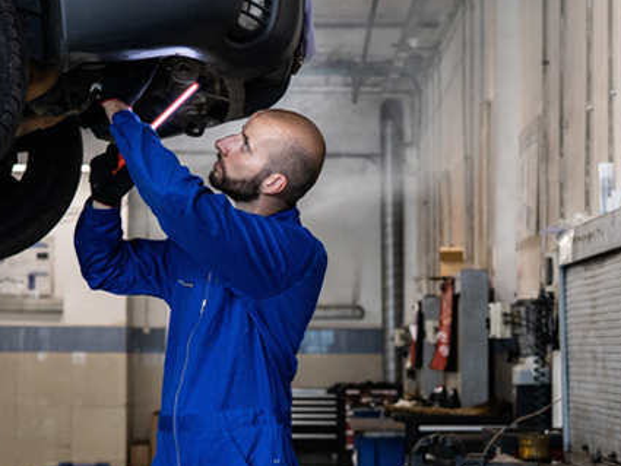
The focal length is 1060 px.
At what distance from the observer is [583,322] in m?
3.72

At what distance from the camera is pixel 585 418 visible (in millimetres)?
3680

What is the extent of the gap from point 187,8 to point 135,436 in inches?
354

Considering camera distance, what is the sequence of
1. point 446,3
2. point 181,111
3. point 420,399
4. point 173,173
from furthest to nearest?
1. point 446,3
2. point 420,399
3. point 181,111
4. point 173,173

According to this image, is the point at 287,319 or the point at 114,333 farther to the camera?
the point at 114,333

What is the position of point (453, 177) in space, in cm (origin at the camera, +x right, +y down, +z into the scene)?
(116, -45, 853)

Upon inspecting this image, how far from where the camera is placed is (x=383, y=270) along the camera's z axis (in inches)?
437

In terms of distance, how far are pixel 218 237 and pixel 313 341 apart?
9.58 meters

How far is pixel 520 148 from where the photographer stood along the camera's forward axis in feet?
19.8

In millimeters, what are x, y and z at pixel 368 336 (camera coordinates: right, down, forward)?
(628, 1113, 11318)

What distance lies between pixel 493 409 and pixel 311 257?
12.3 ft

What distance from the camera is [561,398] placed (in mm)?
3950

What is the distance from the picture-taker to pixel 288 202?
6.87ft

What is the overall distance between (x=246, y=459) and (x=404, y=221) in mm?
9449

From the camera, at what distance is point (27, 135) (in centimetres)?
247

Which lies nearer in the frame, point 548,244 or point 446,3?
point 548,244

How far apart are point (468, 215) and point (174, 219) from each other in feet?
20.1

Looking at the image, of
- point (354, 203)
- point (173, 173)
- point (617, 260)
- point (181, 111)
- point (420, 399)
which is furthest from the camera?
point (354, 203)

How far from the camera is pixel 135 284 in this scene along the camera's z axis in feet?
7.18

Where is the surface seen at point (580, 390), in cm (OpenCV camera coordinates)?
(97, 57, 375)

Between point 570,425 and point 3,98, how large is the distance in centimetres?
271

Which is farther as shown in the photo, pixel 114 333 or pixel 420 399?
pixel 114 333

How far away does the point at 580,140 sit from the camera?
4596mm
